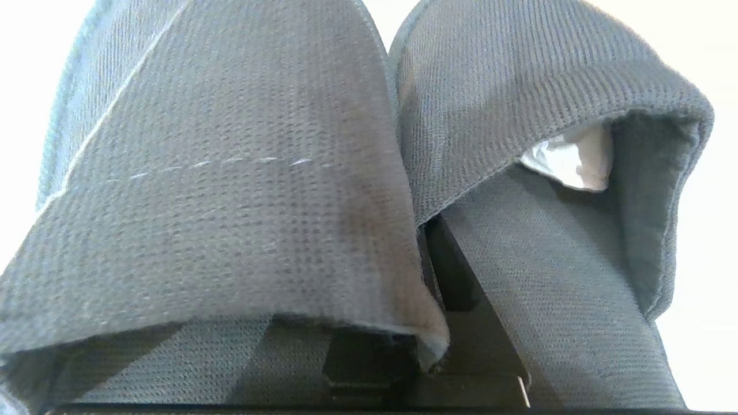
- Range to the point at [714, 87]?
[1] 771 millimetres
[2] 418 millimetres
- 2
